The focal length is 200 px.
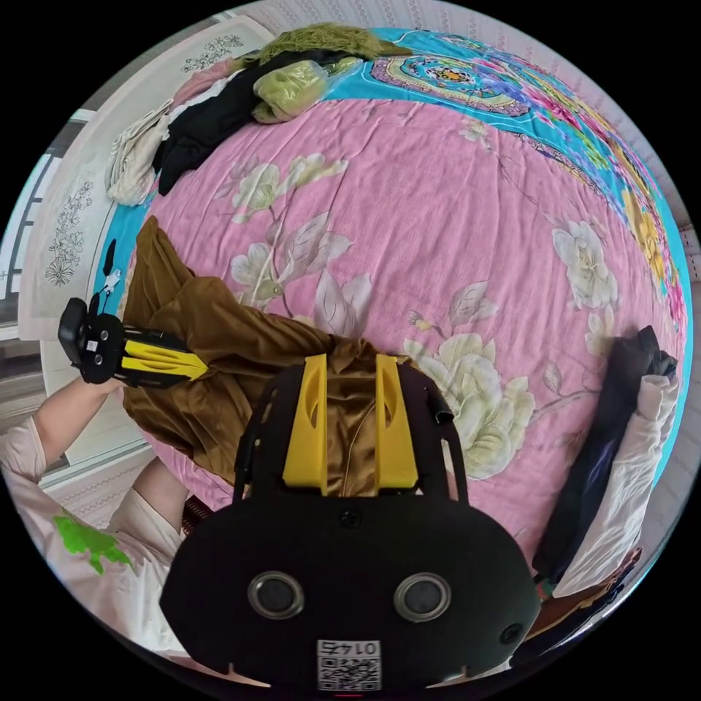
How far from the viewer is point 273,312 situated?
0.794 ft

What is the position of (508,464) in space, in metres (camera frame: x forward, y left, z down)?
(0.186, -0.195, 0.130)

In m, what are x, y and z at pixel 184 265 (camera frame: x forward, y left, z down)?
(0.245, 0.265, -0.149)

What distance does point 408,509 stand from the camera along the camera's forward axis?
46 millimetres

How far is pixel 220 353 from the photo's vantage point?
0.245 metres

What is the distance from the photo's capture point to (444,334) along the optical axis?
19.9cm

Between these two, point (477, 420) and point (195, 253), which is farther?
point (195, 253)

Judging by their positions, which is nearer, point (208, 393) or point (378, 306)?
point (378, 306)

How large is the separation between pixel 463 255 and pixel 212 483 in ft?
1.753

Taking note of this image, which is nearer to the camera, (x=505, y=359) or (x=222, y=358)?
(x=505, y=359)

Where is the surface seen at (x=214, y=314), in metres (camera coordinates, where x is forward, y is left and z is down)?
(0.234, 0.179, -0.059)

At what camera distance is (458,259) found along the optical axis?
0.179m

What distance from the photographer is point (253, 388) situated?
250 millimetres

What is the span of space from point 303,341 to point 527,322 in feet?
0.812

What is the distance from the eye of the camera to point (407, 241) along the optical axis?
0.191 meters

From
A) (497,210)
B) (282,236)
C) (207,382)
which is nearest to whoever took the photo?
(497,210)

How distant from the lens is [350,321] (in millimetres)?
225

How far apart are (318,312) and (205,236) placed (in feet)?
0.816

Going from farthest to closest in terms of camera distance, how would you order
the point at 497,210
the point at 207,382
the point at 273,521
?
the point at 207,382
the point at 497,210
the point at 273,521

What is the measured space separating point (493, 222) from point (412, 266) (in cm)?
11.2

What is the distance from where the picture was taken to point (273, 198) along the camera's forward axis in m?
0.220

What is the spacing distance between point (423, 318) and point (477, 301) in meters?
0.061

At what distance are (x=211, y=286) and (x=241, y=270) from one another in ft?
0.152
